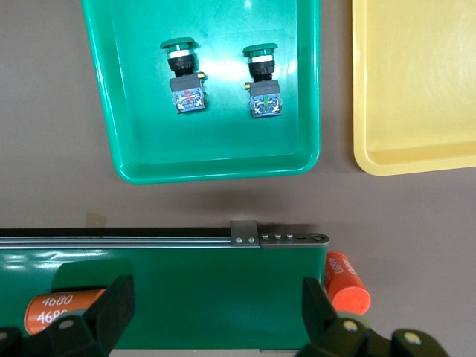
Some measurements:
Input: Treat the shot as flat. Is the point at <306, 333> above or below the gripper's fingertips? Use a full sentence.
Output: In the shot, the point at <306, 333> is below the gripper's fingertips.
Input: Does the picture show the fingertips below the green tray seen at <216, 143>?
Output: Yes.
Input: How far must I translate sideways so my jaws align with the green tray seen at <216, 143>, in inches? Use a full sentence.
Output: Lining my fingers up with the green tray seen at <216, 143> takes a sideways move of 0.7 inches left.
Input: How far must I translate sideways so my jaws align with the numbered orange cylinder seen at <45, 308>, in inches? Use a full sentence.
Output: Lining my fingers up with the numbered orange cylinder seen at <45, 308> takes a sideways move of 8.2 inches left.
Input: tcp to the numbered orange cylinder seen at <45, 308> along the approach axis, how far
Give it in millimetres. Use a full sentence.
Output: Along the gripper's pointing direction, the numbered orange cylinder seen at <45, 308> lies ahead of the fingertips by 151 millimetres.
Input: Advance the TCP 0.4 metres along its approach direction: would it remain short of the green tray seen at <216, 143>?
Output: no
